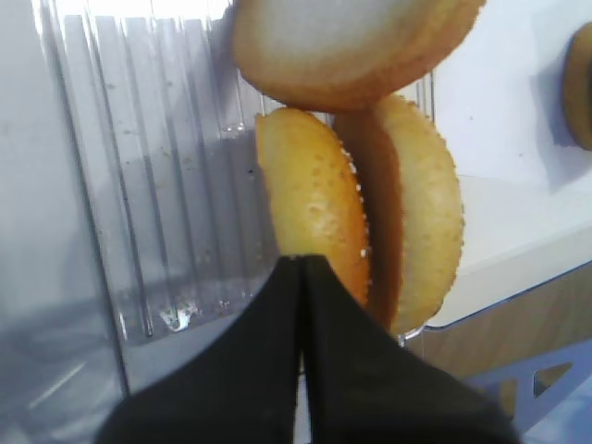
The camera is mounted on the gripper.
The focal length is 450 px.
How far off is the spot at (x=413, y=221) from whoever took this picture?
5.8 in
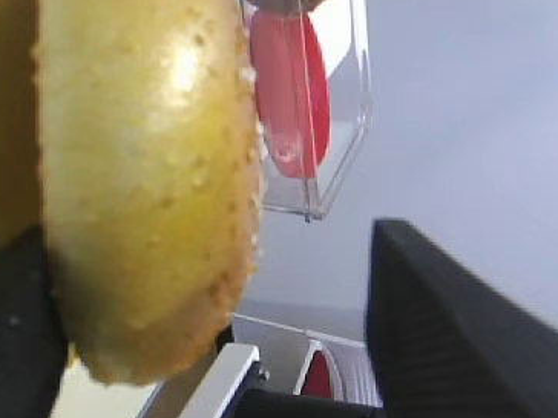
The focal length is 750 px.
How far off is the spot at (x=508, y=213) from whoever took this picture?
77.0 in
